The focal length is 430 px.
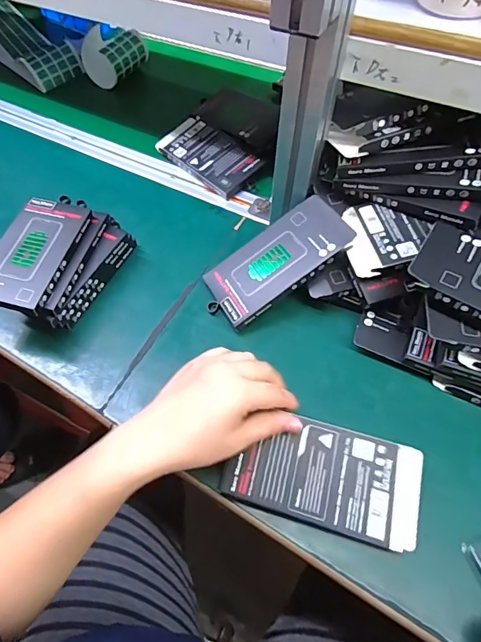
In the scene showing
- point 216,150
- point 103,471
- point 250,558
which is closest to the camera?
point 103,471

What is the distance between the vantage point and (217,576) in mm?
920

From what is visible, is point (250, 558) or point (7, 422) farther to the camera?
point (250, 558)

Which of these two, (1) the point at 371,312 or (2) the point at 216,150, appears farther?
(2) the point at 216,150

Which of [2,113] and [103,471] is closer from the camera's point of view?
[103,471]

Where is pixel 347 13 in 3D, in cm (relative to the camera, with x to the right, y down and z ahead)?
(8.3, -24.4, 33.2)

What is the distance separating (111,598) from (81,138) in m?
0.616

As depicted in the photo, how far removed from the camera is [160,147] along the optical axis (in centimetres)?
59.2

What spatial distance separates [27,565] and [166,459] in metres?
0.126

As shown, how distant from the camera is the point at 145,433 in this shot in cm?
33.9

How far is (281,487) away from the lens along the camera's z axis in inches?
14.78

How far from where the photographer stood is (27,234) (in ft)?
1.432

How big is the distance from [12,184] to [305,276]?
1.413ft

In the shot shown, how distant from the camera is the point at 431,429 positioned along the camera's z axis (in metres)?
0.418

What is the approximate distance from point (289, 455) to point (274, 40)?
1.253ft

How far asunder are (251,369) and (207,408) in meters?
0.054

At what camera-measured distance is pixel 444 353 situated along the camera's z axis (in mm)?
415

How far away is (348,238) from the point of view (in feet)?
1.440

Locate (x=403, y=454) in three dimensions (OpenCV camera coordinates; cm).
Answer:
(13.1, 10.7, 38.7)

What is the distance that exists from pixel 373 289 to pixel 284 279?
8.7 centimetres

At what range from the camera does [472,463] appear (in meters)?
0.407

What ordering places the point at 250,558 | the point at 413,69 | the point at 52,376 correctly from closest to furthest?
the point at 413,69
the point at 52,376
the point at 250,558

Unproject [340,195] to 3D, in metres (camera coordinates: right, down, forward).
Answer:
(0.104, -0.135, 0.465)
